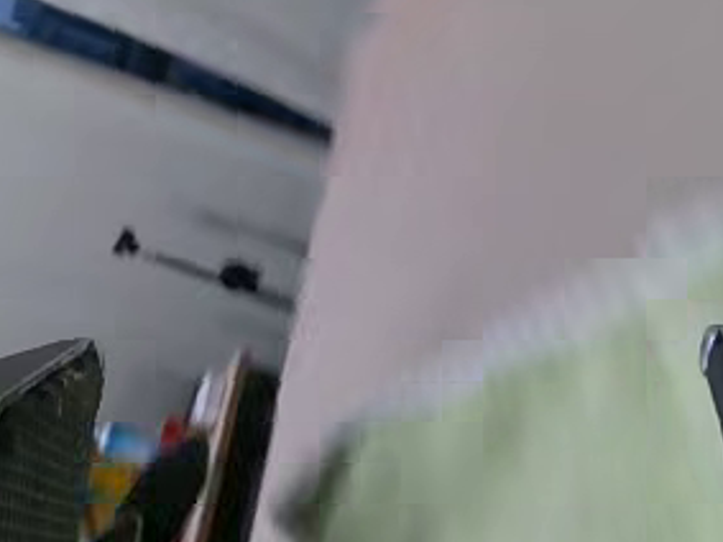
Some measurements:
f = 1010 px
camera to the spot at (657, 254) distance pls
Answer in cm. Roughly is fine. Around 30 centimeters.
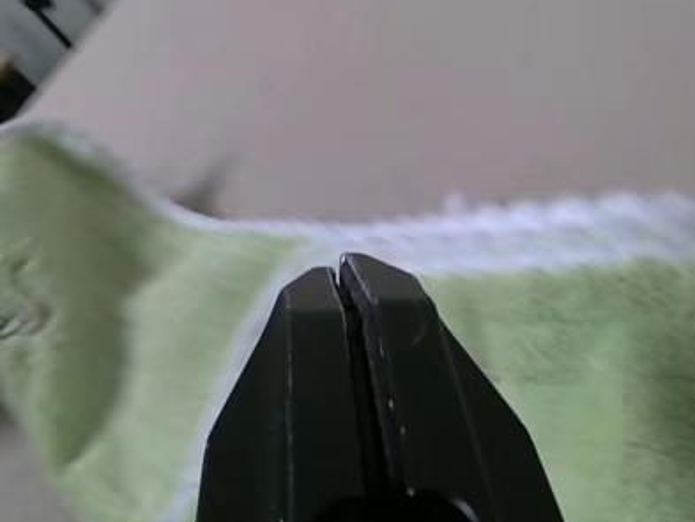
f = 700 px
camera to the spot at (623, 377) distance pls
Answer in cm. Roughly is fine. Around 13 centimeters.
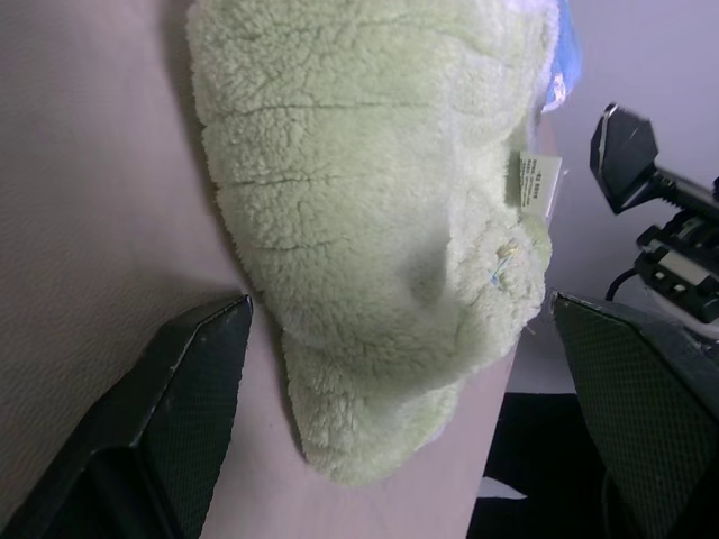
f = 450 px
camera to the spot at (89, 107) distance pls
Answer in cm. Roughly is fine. Around 8 centimeters.
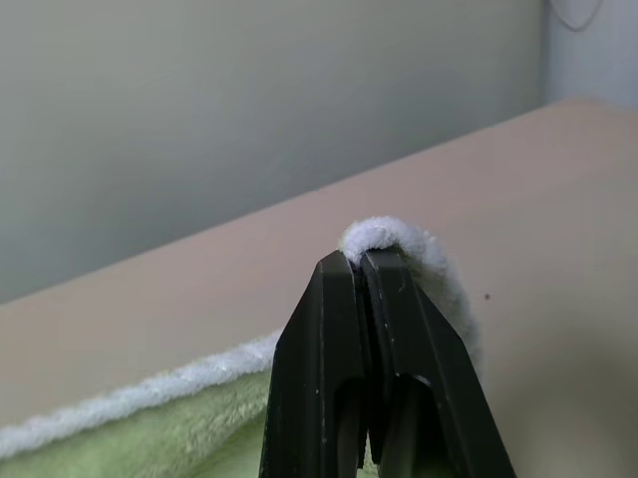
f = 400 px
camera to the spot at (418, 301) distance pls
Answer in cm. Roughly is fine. Around 7 centimeters.
